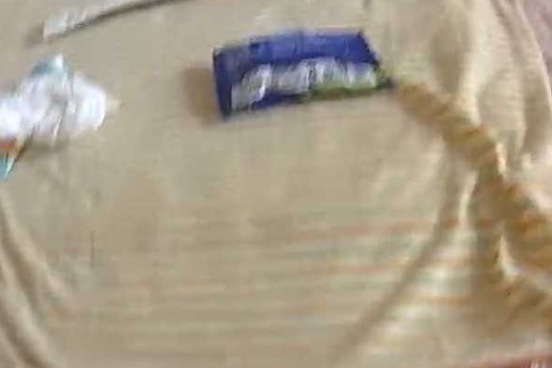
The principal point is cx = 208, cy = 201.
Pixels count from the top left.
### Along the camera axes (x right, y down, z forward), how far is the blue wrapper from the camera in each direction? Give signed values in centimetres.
[3.7, -7.9, 28.2]

